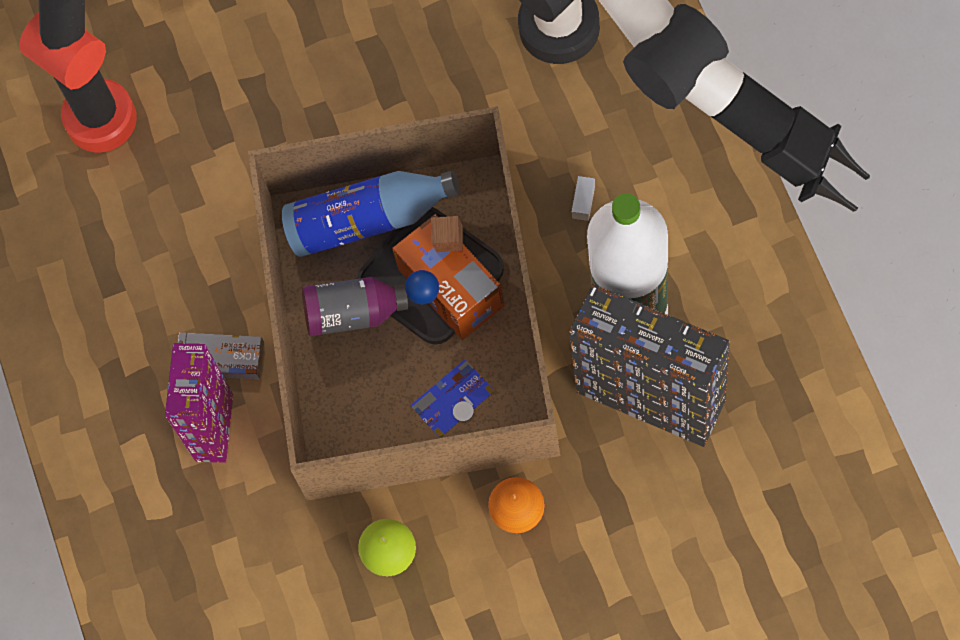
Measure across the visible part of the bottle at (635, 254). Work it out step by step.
Physical size ~ 8.5 cm
Edges: (589, 254), (667, 254)
Size in pixels = 667 - 589 = 78 px
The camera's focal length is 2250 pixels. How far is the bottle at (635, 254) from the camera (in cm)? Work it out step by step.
Depth = focal length * physical size / size in pixels = 2250 * 8.5 / 78 = 245.2 cm
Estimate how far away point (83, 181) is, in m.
2.797
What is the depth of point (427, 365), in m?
2.671
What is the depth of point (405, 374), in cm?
266.9
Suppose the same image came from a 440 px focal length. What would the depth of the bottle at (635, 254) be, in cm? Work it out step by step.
Depth = focal length * physical size / size in pixels = 440 * 8.5 / 78 = 47.9 cm
